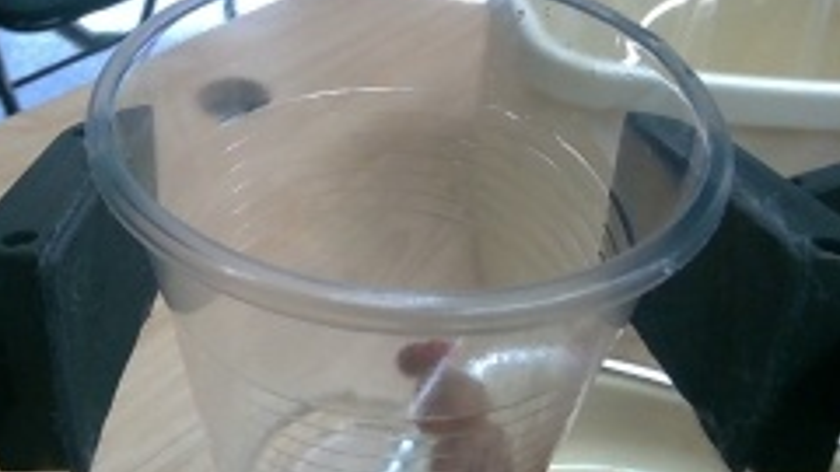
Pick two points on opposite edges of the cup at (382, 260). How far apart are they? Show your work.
True size ≈ 4.8 cm
Endpoints: (155, 260), (684, 260)
Size in pixels = 684 − 155 = 529 px
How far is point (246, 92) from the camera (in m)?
0.11
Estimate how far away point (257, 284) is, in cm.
6.5
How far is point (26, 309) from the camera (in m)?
0.07
